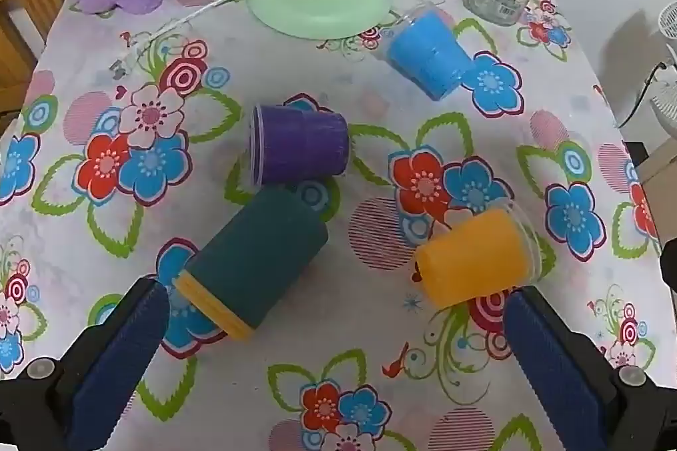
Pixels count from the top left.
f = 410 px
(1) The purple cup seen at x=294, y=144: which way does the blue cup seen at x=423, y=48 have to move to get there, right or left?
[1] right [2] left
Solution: [2]
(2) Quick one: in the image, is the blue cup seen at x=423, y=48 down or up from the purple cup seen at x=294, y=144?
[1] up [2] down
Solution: [1]
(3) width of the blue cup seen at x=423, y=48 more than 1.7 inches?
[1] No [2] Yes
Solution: [2]
